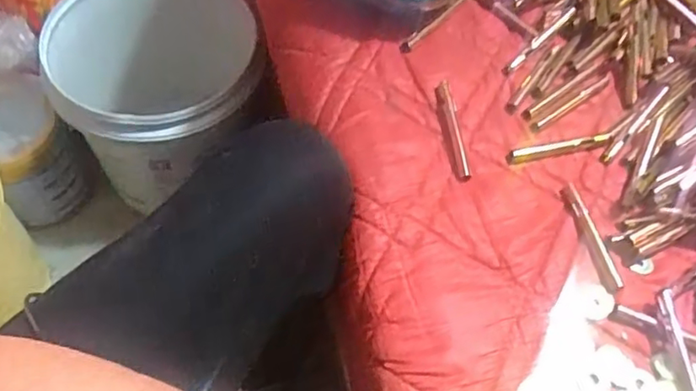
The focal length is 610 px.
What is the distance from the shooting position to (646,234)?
45.3 centimetres

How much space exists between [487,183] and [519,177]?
0.094 ft

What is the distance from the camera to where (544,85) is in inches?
20.63

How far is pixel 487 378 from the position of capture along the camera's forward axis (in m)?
0.395

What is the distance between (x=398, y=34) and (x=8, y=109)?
610mm

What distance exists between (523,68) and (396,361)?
0.283 meters

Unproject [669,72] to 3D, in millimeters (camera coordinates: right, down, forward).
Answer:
(282, -108, 532)

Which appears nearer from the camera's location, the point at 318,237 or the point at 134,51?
the point at 318,237

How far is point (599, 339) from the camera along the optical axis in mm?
417

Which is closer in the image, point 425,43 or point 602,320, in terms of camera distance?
point 602,320

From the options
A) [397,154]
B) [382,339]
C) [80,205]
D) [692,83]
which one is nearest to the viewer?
[382,339]

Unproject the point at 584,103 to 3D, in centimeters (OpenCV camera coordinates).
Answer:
(20.4, -8.0, 52.5)

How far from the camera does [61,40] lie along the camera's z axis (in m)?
0.846

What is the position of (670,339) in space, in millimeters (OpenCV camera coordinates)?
(223, 99, 419)

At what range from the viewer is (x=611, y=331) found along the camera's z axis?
0.423 meters

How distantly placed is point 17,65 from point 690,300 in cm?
86.3

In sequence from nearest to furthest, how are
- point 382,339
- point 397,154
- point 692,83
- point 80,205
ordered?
point 382,339 → point 397,154 → point 692,83 → point 80,205

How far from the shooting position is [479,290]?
427 mm

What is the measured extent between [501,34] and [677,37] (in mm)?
155

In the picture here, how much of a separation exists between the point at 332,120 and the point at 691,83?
31.3cm

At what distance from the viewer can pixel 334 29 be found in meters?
0.532

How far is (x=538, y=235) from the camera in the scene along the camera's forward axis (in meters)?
0.455

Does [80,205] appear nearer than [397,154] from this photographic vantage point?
No
